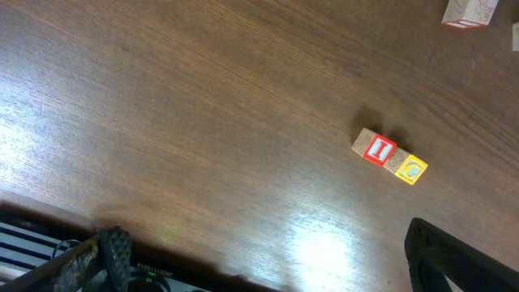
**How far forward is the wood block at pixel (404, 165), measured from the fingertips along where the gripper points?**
Ignoring sideways offset, the wood block at pixel (404, 165) is ahead of the fingertips along the gripper's axis by 7.4 inches.

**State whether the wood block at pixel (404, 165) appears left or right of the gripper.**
Compared with the jaws, the wood block at pixel (404, 165) is off to the right.

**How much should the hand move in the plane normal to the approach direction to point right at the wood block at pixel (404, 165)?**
To line the gripper up with the wood block at pixel (404, 165) in its own frame, it should move 6.5 inches right and 3.0 inches down.

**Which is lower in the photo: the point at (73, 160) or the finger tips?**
The finger tips are lower in the photo.

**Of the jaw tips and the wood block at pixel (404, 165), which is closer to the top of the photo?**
The wood block at pixel (404, 165) is nearer the top of the photo than the jaw tips.

